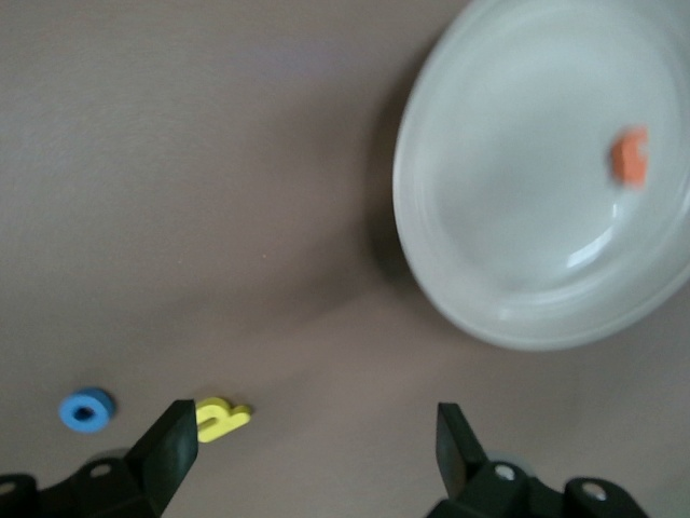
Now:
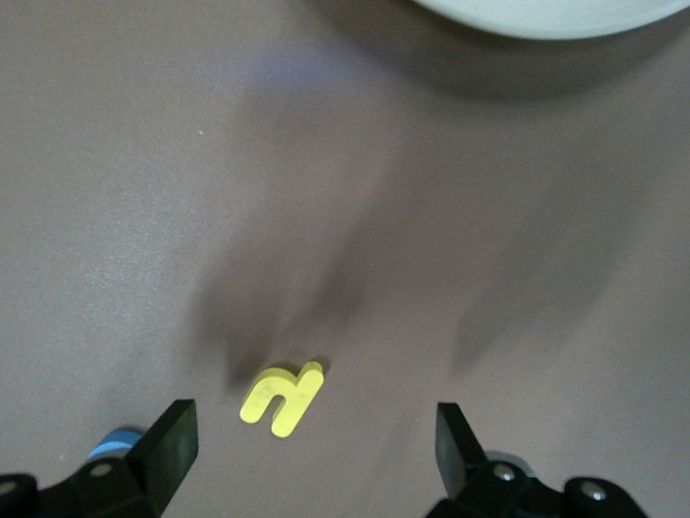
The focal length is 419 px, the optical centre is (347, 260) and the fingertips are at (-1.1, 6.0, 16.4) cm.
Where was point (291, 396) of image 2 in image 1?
[222, 421]
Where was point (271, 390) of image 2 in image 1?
[212, 412]
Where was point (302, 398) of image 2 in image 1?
[228, 425]
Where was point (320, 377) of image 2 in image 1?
[247, 418]
